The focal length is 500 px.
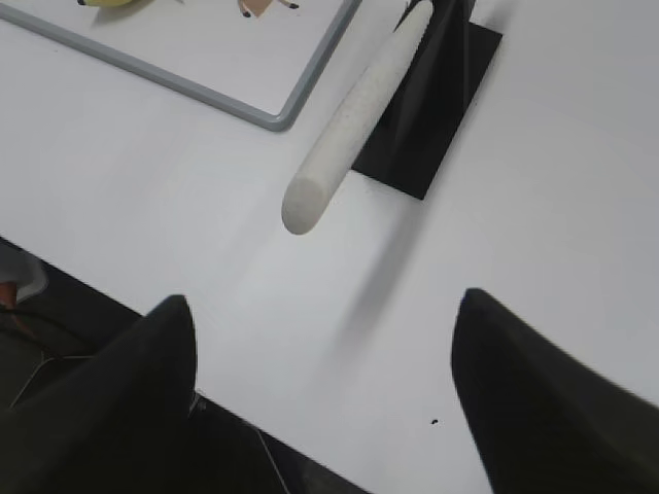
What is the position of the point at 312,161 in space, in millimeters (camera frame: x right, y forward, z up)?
(-8, 211, 28)

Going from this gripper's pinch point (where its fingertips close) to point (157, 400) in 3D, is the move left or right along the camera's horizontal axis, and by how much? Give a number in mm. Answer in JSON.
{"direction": "left", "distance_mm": 32}

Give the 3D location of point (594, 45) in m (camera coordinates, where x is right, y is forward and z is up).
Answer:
(0.208, 0.402, 0.144)

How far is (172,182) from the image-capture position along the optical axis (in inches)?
14.65

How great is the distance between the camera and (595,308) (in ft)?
1.10

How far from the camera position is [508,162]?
0.37 m

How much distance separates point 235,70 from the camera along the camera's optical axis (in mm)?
396

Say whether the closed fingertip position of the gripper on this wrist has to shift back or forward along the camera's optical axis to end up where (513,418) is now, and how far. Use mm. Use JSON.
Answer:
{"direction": "back", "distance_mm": 31}

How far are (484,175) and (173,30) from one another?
0.27m

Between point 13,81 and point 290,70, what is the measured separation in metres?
0.22

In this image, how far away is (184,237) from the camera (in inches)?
14.11

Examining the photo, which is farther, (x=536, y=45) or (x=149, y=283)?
(x=536, y=45)

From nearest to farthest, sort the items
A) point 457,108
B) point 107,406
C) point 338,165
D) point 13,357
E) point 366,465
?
1. point 107,406
2. point 338,165
3. point 366,465
4. point 457,108
5. point 13,357

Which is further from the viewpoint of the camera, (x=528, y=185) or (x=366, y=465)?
(x=528, y=185)

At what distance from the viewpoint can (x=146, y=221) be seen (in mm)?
363

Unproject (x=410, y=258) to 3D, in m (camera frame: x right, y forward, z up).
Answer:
(0.055, 0.350, -0.022)

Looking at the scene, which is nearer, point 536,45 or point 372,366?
point 372,366

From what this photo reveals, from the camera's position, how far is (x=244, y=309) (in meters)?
0.34

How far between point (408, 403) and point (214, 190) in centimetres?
19.9

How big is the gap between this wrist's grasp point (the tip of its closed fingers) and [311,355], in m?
0.22

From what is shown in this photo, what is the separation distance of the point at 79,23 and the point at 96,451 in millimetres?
432

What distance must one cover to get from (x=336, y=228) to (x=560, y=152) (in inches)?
6.89

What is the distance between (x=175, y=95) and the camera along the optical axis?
1.301ft

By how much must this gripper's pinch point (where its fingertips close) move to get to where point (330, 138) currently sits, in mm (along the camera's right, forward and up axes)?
(1, 93, 63)

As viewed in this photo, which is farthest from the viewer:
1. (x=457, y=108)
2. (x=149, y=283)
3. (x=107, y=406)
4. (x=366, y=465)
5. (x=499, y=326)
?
(x=457, y=108)

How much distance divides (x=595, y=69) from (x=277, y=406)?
0.34 meters

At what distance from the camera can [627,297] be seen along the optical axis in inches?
13.33
